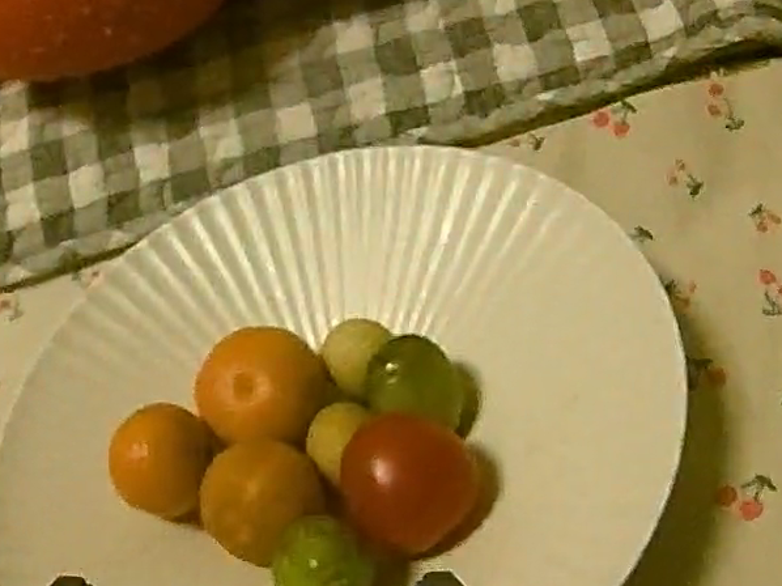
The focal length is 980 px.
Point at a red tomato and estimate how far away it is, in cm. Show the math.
Location: (411, 476)
Edges: (344, 452), (470, 515)
Apparent size = sqrt((470 - 344)^2 + (515 - 452)^2) = 141 px
Actual size: about 3.8 cm
Distance from the camera = focal length * actual size / apparent size = 980 * 3.8 / 141 = 26.4 cm
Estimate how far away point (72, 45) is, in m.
0.375
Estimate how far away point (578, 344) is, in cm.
27.5
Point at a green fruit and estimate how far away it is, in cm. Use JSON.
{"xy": [345, 352], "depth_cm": 30.6}
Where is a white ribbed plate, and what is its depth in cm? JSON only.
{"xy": [476, 253], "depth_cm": 31.2}
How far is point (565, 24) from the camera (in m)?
0.358
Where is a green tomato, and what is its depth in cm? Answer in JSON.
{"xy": [323, 570], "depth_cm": 24.7}
